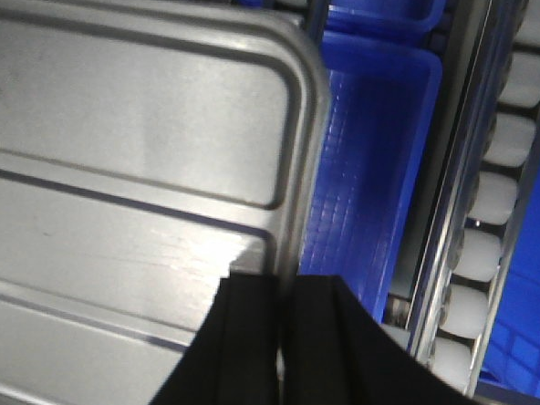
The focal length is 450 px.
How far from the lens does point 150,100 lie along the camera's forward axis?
120 millimetres

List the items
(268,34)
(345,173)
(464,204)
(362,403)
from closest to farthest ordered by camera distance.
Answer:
1. (362,403)
2. (268,34)
3. (464,204)
4. (345,173)

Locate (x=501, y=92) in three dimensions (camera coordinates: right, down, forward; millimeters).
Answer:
(140, -67, 272)

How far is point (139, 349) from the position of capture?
140 millimetres

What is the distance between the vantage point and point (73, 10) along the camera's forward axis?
0.116m

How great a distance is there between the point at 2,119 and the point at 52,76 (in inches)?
0.86

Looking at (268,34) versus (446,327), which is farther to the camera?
(446,327)

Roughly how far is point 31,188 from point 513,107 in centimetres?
26.5

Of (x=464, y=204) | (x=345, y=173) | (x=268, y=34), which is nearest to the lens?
(x=268, y=34)

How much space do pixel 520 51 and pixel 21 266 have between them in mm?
281

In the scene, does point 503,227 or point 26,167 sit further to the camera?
point 503,227

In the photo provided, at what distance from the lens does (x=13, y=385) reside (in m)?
0.153

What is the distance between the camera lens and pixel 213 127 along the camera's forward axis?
0.391 ft

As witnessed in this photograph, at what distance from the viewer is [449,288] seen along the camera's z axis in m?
0.277

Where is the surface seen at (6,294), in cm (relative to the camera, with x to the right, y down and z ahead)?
(-8.3, 2.9, 14.5)

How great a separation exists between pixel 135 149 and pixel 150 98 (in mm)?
15

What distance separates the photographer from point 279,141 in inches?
4.62

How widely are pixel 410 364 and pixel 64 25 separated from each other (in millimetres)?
115

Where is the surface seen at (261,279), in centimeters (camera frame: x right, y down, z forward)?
(-0.2, 1.9, 11.2)

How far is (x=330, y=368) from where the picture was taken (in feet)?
0.274

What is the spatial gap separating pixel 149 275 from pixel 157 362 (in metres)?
0.028

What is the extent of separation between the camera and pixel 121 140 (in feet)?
0.409
